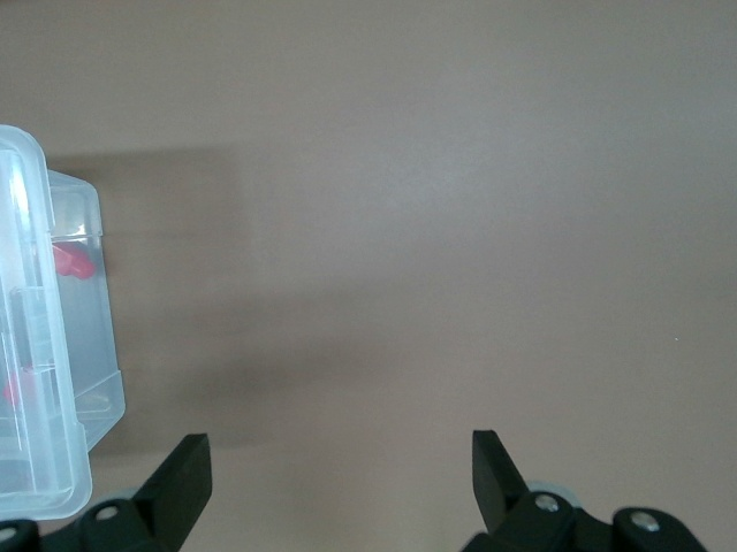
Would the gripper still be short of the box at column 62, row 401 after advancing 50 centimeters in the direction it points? no
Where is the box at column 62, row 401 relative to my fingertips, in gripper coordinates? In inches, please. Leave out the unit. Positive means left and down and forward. 11.6, 3.8, 10.7
